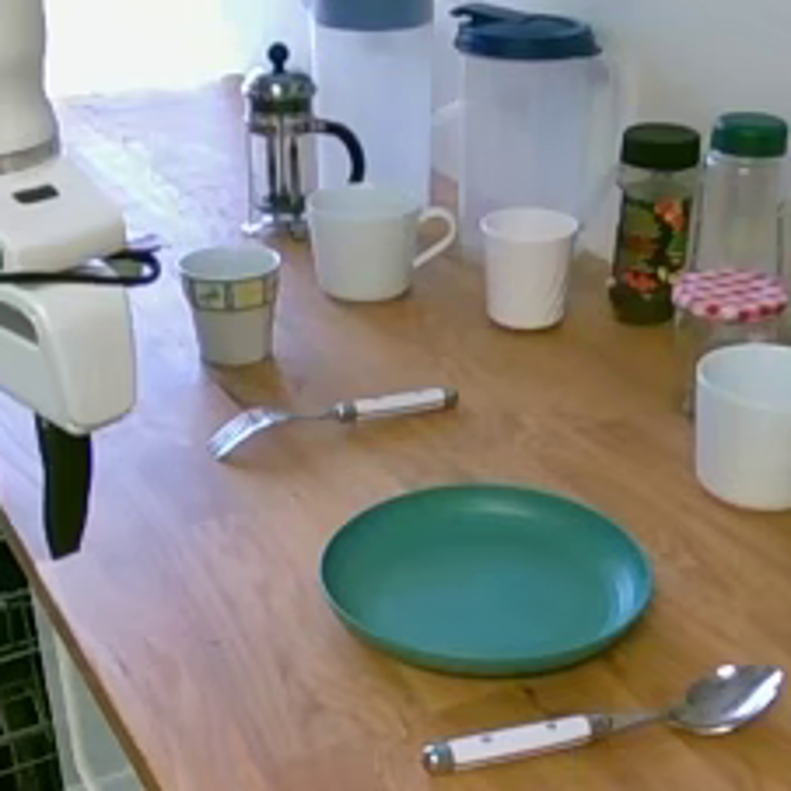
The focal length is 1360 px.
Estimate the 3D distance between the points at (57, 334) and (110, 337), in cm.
2.8
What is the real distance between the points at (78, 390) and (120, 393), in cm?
2.4
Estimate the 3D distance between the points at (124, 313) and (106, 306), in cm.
1.0
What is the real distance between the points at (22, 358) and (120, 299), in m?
0.061
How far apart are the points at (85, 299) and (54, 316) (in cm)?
1.9
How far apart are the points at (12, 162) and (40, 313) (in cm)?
7.5
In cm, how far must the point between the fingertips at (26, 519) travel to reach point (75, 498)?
6.3
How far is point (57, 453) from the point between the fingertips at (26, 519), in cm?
9.0
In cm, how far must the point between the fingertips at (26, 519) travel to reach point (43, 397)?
13.0
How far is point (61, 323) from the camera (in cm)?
63.2
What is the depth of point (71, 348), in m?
0.638
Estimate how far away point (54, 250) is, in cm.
62.3
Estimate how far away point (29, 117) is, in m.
0.640
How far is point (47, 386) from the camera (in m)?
0.661
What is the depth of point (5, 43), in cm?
61.2
